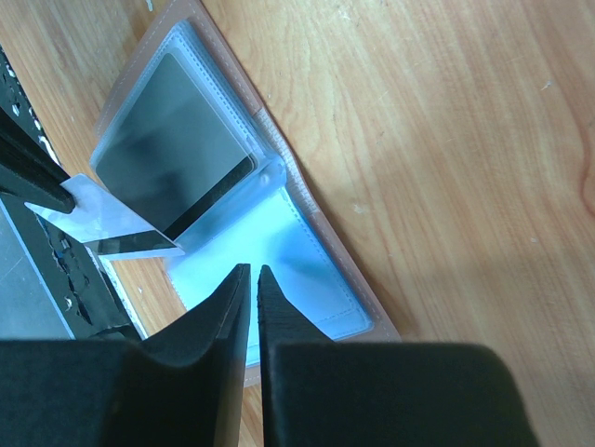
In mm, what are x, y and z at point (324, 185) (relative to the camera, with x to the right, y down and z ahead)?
(10, -14, 147)

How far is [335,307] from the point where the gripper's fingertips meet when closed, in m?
0.03

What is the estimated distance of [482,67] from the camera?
0.11 metres

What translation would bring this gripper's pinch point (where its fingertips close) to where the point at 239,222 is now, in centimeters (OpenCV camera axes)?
(-0.7, -1.9, 1.5)

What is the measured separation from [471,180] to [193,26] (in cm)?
11.3

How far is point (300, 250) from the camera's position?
0.494 ft

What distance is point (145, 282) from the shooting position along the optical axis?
9.52 inches

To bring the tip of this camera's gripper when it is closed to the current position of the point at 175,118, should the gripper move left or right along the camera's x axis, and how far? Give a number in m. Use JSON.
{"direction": "left", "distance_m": 0.031}

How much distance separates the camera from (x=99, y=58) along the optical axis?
191 millimetres

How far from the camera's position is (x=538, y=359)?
127 millimetres

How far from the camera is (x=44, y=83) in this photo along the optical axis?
0.23 metres

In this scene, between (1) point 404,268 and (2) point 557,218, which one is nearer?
(2) point 557,218

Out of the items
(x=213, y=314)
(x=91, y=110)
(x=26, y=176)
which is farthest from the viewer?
(x=91, y=110)

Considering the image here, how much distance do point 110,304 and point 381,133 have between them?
23.8 centimetres

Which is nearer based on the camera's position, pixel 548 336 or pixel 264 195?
pixel 548 336

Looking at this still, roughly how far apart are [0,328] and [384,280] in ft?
1.74

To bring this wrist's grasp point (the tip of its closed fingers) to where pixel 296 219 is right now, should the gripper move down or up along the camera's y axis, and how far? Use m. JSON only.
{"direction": "up", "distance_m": 0.020}

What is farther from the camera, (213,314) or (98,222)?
(98,222)

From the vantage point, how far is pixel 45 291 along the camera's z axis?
0.34 metres

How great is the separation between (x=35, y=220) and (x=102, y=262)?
0.08m

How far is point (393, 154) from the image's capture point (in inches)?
5.07

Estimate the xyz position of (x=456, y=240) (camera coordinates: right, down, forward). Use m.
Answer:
(0.049, 0.005, 0.128)

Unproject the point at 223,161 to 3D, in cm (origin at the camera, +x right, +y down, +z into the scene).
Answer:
(-2.9, -2.4, 15.2)

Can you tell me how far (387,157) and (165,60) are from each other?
89 mm

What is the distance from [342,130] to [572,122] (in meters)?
0.06

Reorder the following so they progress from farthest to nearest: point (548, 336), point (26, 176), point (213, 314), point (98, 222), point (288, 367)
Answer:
point (98, 222) → point (26, 176) → point (548, 336) → point (213, 314) → point (288, 367)

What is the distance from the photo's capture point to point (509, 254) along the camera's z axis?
121 millimetres
